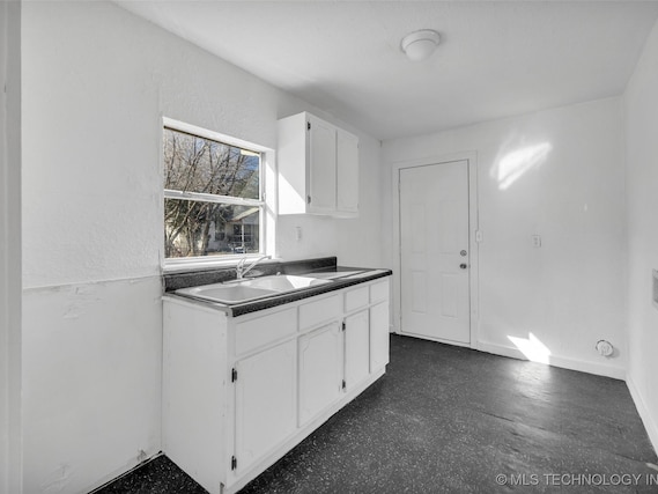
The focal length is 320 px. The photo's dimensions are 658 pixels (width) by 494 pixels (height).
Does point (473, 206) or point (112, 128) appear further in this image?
point (473, 206)

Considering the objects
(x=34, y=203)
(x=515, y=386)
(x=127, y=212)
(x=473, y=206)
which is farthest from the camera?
(x=473, y=206)

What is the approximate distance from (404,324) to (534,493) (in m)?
2.36

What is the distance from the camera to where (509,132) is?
3104 millimetres

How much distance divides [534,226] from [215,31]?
3.00m

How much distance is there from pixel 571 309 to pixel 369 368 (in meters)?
1.93

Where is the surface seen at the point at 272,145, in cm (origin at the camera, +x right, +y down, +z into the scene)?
(-43, -77, 248)

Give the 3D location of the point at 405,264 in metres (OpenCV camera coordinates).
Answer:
(0.91, 0.21, 3.80)

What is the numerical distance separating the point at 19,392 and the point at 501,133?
3673 millimetres

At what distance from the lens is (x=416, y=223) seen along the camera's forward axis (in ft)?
12.1

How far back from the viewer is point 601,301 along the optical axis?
106 inches

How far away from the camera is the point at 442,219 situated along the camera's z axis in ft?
11.6

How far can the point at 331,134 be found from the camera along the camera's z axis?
2.62 meters

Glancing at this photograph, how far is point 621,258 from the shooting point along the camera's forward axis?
262cm

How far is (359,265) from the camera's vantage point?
3.54 metres

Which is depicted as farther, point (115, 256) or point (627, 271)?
point (627, 271)

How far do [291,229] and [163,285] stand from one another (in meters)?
1.12

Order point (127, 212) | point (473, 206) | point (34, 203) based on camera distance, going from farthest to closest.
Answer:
point (473, 206)
point (127, 212)
point (34, 203)

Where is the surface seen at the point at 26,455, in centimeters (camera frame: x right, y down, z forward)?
(-126, 87, 139)

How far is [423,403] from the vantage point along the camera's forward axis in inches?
90.6

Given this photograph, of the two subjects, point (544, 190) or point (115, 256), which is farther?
point (544, 190)

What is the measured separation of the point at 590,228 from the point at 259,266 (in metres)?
2.80

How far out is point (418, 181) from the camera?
12.1 feet
